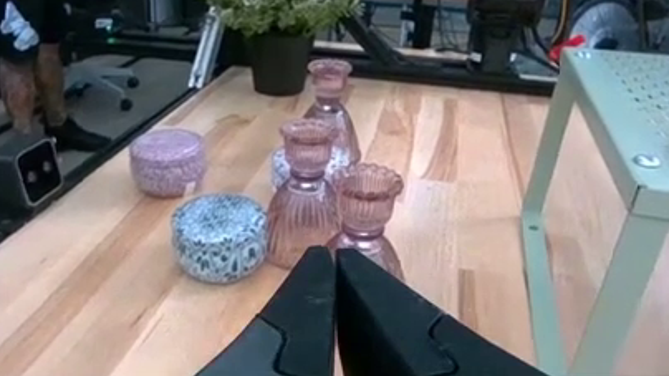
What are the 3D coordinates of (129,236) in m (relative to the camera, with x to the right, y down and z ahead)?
(-0.152, 0.036, 0.391)

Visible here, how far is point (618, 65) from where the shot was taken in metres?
0.353

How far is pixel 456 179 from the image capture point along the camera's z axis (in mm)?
503

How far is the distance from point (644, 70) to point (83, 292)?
0.377m

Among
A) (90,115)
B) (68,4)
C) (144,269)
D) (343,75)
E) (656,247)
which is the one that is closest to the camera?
(656,247)

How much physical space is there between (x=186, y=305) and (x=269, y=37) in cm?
38.5

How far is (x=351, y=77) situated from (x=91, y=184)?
1.366 ft

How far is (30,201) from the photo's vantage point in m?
0.396

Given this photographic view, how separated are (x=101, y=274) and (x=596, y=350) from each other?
290 mm

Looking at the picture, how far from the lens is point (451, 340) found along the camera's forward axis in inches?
2.76

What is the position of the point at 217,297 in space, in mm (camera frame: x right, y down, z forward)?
(-74, 69, 339)

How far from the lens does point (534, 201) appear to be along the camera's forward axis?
0.440 meters

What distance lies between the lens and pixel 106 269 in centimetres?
35.6

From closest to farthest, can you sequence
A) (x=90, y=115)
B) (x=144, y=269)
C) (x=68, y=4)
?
(x=144, y=269)
(x=68, y=4)
(x=90, y=115)

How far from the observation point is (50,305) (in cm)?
32.1

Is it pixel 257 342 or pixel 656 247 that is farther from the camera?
pixel 656 247

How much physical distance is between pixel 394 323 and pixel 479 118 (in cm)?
59.8

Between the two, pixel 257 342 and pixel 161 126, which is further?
pixel 161 126

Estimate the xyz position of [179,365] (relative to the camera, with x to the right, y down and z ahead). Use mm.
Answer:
(-85, 97, 289)

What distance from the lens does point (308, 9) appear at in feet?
1.906

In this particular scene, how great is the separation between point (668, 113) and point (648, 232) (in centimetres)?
9.5

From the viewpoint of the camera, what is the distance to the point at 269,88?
2.212ft

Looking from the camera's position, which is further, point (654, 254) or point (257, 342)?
point (654, 254)
